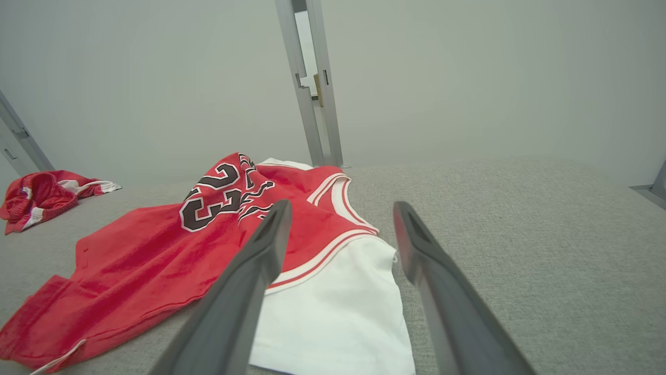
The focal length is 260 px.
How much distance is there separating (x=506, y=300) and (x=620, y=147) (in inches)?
32.73

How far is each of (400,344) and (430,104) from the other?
0.607m

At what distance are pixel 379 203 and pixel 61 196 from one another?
0.644 metres

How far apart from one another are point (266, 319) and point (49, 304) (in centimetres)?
22.5

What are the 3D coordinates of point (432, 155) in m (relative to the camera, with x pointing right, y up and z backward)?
(0.280, 0.086, -0.721)

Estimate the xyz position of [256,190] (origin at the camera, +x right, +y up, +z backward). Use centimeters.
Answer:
(-9.7, -0.5, -32.4)

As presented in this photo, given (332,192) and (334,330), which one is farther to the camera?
(332,192)

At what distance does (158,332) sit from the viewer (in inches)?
8.54

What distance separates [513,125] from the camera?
661 millimetres

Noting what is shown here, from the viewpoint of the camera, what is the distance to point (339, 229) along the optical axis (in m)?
0.250

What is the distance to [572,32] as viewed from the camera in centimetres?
54.8

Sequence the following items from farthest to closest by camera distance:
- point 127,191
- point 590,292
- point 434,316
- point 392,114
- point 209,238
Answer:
point 392,114
point 127,191
point 209,238
point 590,292
point 434,316

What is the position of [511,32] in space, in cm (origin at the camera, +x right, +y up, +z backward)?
(40.2, 34.6, -55.9)

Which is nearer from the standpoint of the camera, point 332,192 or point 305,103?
point 332,192

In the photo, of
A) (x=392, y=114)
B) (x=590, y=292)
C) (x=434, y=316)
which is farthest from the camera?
(x=392, y=114)

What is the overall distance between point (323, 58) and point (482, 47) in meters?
0.369

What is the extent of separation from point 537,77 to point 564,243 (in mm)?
551

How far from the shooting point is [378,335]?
7.29 inches

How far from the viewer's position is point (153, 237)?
287 mm

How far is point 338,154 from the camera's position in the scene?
2.487 feet

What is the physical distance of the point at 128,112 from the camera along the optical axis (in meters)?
0.760

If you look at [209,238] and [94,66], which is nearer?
[209,238]

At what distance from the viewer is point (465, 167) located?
0.393 metres
